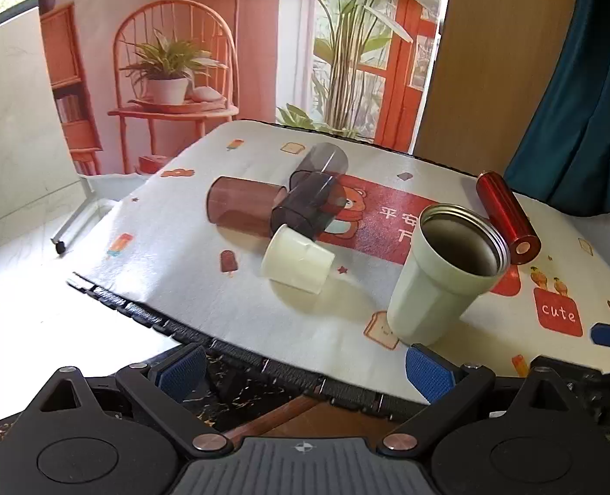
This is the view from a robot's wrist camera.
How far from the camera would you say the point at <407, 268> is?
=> 11.1 inches
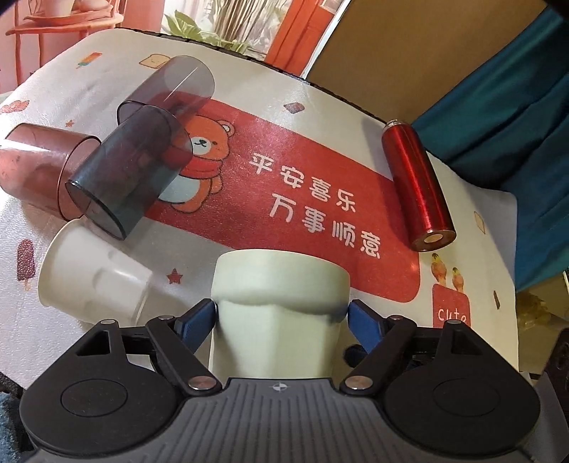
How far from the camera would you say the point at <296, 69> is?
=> 22.2 inches
